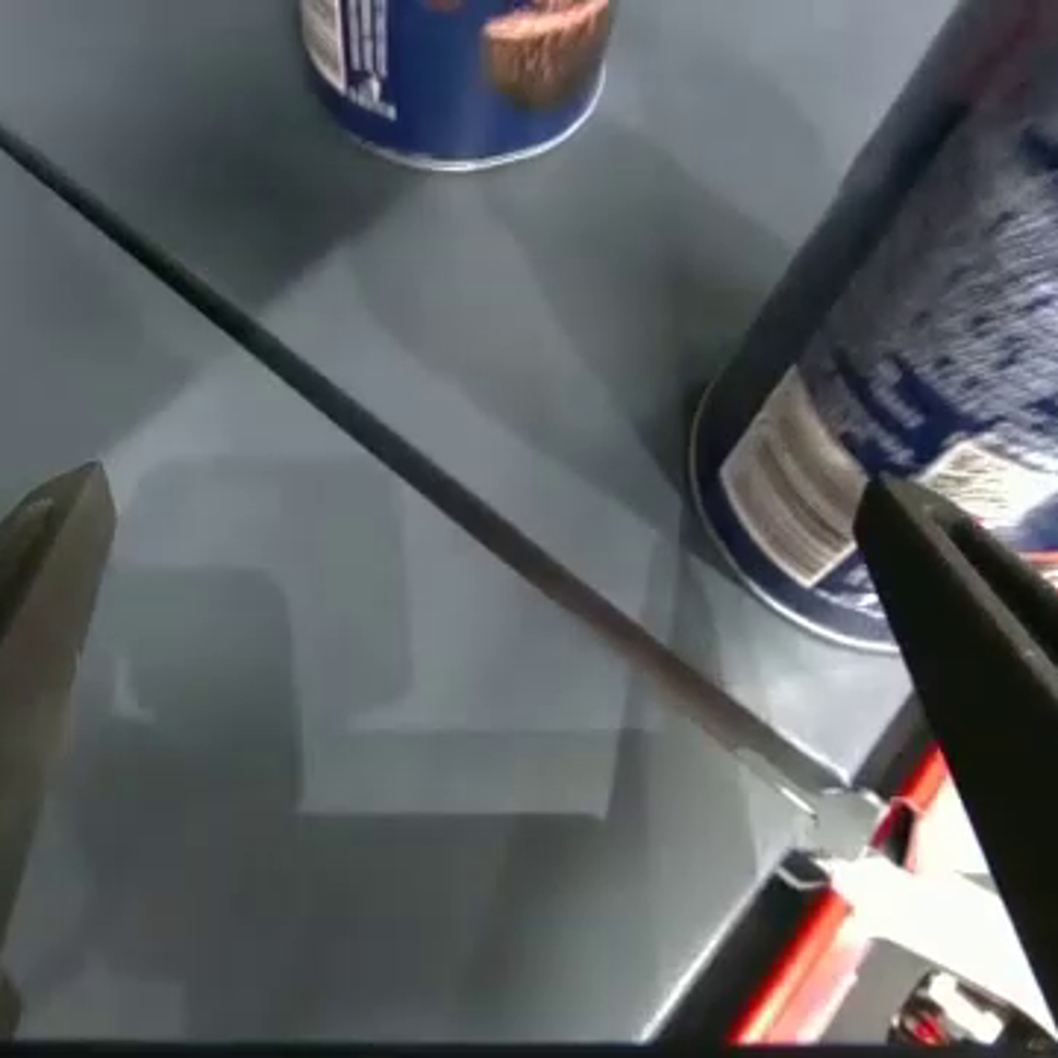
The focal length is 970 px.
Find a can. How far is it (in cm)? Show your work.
Location: (456, 83)
Edges: (312, 85), (601, 85)
Size in the image = 601 - 312 = 289 px
Physical size ≈ 6.1 cm
Distance from the camera = focal length * physical size / size in the image = 970 * 6.1 / 289 = 20.5 cm
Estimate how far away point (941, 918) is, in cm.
15.5
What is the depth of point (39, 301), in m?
0.192
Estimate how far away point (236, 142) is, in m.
0.208
